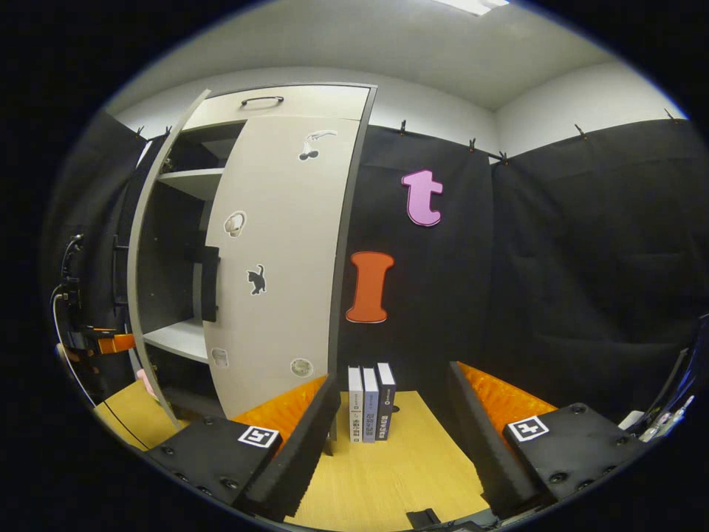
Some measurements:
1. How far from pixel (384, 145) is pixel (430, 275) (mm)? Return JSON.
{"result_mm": 733}
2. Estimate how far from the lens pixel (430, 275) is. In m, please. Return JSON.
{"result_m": 0.931}
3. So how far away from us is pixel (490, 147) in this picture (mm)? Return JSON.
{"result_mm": 1366}
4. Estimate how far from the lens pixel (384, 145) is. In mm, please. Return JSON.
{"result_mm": 1008}
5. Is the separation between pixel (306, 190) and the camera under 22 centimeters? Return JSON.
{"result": false}
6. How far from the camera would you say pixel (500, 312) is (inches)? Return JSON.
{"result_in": 34.1}
